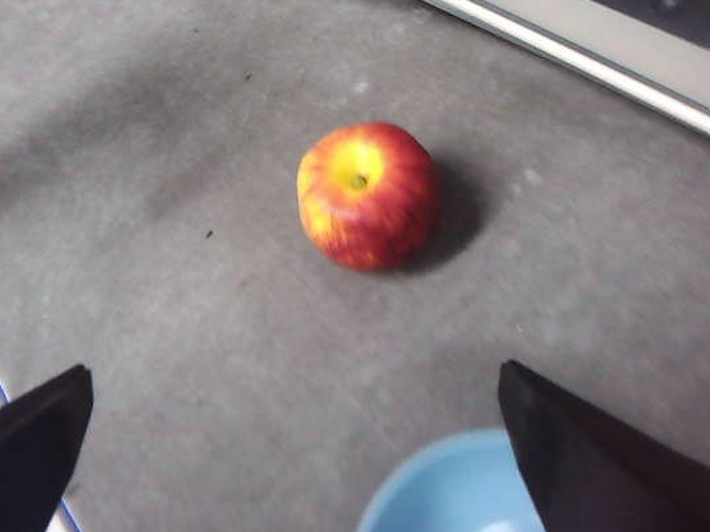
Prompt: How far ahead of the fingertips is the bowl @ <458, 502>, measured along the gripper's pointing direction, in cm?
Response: 8.7 cm

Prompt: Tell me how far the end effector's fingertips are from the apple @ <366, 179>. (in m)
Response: 0.176 m

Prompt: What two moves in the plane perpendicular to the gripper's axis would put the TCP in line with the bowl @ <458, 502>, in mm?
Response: 66 mm right, then 119 mm down

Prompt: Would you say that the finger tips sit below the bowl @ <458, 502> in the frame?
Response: no

